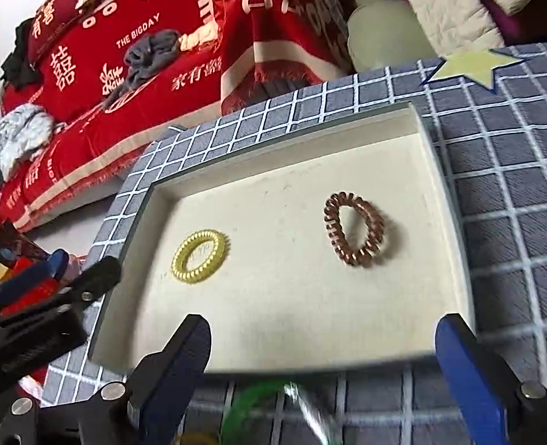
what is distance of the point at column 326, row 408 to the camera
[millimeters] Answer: It's roughly 183 mm from the lens.
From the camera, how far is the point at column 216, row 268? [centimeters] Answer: That's 29.5 cm.
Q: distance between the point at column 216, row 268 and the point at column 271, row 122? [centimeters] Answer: roughly 20.0 cm
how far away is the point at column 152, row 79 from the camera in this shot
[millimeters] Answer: 1209 mm.
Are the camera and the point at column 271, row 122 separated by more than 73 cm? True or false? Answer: false
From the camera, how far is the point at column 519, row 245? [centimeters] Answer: Its depth is about 18.4 cm.
